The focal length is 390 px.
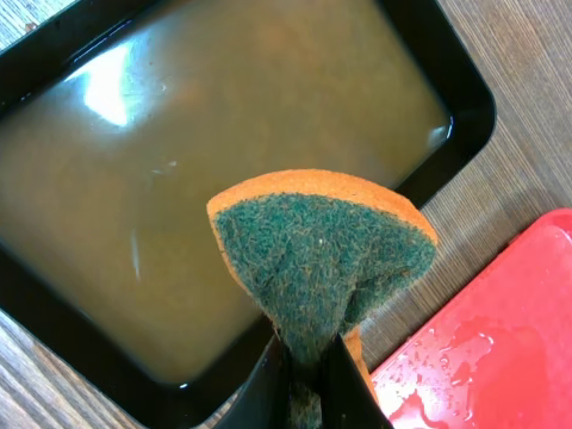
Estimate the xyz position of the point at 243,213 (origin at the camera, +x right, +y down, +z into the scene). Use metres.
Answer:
(-0.009, 0.000, 0.082)

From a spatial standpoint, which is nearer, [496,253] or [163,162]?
[163,162]

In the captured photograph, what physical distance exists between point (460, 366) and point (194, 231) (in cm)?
22.4

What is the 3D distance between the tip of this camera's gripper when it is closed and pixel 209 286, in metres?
0.146

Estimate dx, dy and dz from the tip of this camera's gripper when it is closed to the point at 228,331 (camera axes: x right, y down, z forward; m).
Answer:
(-0.039, 0.037, 0.142)

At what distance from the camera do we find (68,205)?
20.9 cm

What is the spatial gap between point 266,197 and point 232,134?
0.515 ft

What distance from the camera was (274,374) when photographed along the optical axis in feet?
0.234

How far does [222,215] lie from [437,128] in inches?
8.75

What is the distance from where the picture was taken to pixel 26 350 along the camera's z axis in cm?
21.6

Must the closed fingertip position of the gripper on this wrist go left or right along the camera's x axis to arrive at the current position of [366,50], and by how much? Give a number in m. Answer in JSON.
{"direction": "right", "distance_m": 0.047}

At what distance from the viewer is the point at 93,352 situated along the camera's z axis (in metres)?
0.205

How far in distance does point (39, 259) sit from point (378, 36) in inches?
9.30

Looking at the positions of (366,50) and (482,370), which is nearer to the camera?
(366,50)

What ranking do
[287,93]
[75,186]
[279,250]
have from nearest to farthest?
[279,250]
[75,186]
[287,93]

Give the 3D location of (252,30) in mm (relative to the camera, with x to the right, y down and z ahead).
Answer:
(-20, -107, 226)

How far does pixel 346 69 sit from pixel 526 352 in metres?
0.268

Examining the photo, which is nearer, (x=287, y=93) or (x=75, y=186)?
(x=75, y=186)

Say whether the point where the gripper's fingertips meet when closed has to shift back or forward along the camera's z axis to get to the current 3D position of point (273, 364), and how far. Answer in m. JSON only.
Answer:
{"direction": "back", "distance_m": 0.020}

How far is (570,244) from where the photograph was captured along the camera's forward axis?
30.7 cm

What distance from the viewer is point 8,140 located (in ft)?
0.656

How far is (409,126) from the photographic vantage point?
0.841 feet

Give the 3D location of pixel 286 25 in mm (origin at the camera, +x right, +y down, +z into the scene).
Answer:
(1, -113, 231)

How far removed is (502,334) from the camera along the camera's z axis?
297mm

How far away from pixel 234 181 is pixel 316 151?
0.055 meters

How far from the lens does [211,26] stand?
0.221 meters

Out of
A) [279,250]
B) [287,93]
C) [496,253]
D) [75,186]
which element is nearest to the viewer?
[279,250]
